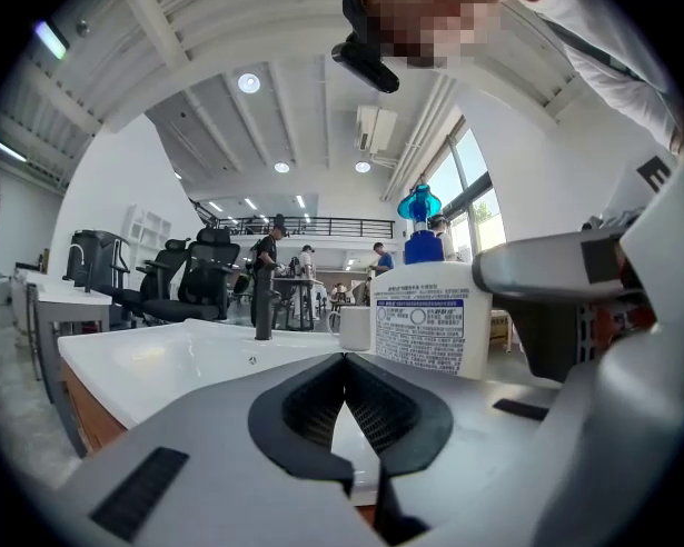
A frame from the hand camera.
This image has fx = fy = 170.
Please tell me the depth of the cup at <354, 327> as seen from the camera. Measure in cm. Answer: 35.7 cm
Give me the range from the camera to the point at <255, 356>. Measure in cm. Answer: 32.8 cm
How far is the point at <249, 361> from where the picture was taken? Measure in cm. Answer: 31.8 cm
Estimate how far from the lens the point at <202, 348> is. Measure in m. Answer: 0.309 m
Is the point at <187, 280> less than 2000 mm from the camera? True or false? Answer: true
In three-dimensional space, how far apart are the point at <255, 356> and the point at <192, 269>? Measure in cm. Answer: 142.8 cm
